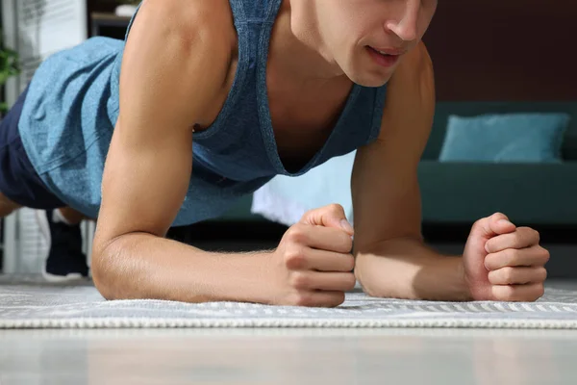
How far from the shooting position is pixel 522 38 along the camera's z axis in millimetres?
4523

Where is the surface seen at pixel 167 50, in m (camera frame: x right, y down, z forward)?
(-0.16, -0.19, 1.13)

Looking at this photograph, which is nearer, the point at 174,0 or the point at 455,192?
the point at 174,0

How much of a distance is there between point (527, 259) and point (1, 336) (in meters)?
0.65

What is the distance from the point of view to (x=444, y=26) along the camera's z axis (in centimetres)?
459

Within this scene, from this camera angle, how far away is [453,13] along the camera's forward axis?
4582mm

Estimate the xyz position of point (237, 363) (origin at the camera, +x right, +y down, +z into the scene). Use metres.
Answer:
(-0.04, 0.13, 0.62)

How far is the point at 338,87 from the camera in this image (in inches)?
51.6

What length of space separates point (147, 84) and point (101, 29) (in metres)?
3.13

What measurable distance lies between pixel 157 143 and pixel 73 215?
1092mm

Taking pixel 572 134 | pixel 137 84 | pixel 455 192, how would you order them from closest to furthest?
pixel 137 84 < pixel 455 192 < pixel 572 134

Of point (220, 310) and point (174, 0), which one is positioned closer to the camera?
point (220, 310)

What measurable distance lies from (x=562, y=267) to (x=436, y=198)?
2.59 ft

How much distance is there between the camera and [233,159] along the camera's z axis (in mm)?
1363

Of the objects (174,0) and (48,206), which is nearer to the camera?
(174,0)

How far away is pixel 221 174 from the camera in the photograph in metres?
1.51

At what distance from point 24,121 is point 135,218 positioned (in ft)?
2.28

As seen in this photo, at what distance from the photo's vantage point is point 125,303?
1.00 metres

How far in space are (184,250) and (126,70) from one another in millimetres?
271

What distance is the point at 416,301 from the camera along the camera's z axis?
1.22 metres

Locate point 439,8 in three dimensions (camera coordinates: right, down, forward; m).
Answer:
(0.82, -1.00, 4.59)

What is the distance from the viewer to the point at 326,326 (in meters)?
0.84

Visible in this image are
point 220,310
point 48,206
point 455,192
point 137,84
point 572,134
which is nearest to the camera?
point 220,310
